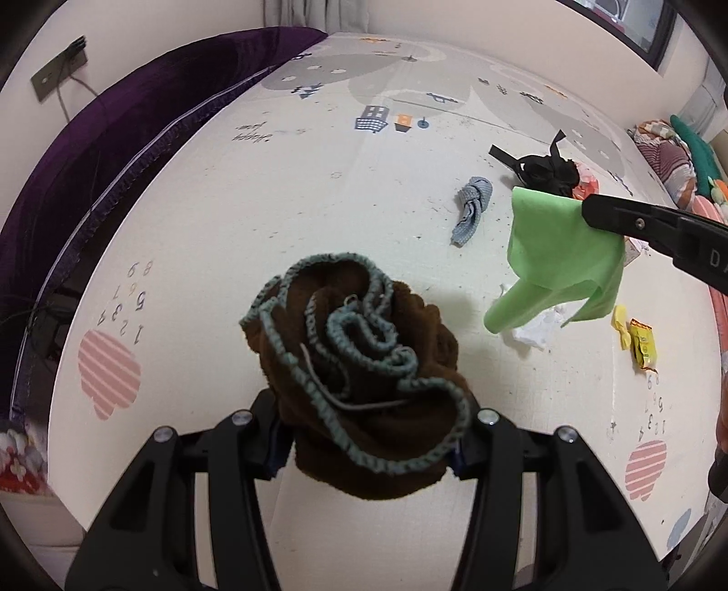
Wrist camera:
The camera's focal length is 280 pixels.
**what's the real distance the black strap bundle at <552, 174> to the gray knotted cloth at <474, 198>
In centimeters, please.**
15.1 centimetres

